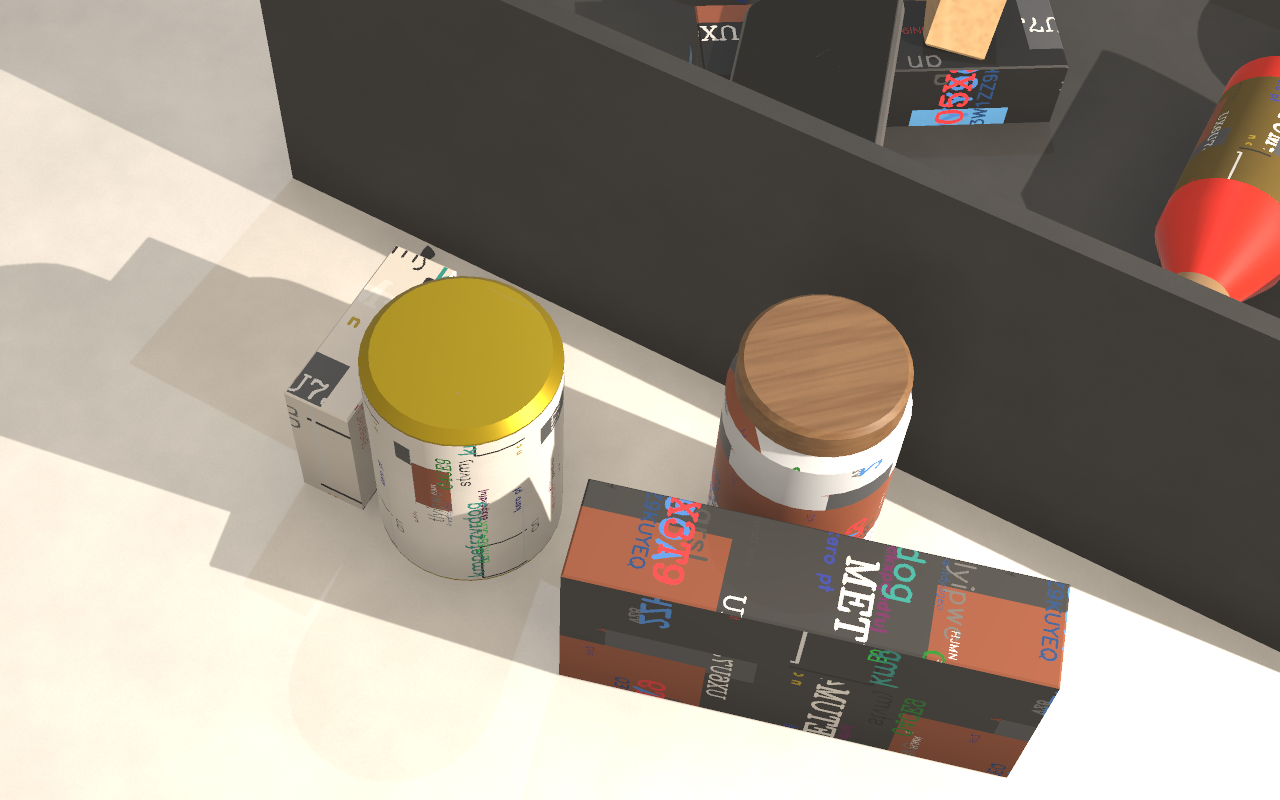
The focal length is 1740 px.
How much deeper does the spot at 373,184 sit in the image than the box at 809,628, in m? -> 0.176 meters
From where the camera is, is the bottle at 1231,192 the more distant one compared to the jar at 814,416? Reply YES or NO. -> YES
Tell me which of the can at 465,425 and the spot at 572,362 is more distant from the lens. -> the spot at 572,362
If I'm looking through this camera, how far away is the spot at 467,532, in m? -> 0.659 meters
Between the can at 465,425 and the jar at 814,416, what's the distance, in m? -> 0.121 meters
Which is farther out, the spot at 243,726 or the spot at 1036,94? -> the spot at 1036,94
i need the depth for the spot at 174,529
Use m. -> 0.704 meters
How far from the camera would you say the spot at 255,0 is, in m? -> 0.869 meters
